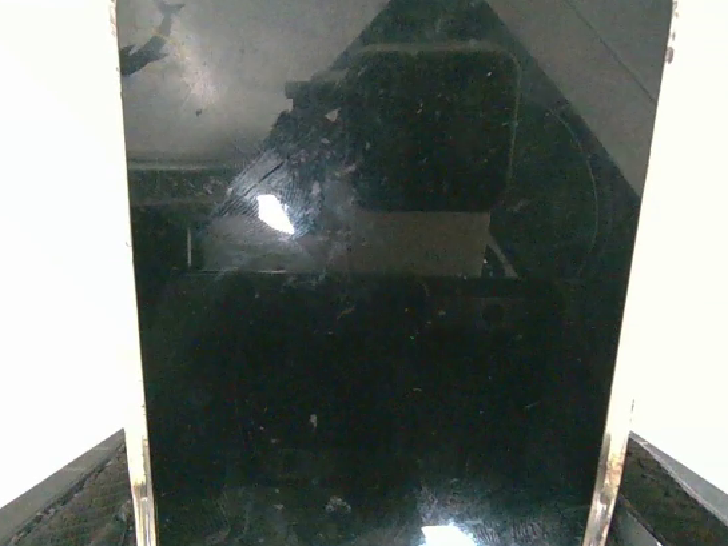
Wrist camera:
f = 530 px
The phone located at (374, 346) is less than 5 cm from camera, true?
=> No.
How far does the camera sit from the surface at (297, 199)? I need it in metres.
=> 0.073 m or so.
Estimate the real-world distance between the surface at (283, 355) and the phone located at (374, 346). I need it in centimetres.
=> I'd say 1.3 cm.
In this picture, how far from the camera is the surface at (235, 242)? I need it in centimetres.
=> Close to 7.4 cm.
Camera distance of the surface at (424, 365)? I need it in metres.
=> Estimated at 0.076 m.
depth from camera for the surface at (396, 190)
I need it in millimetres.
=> Around 72 mm.
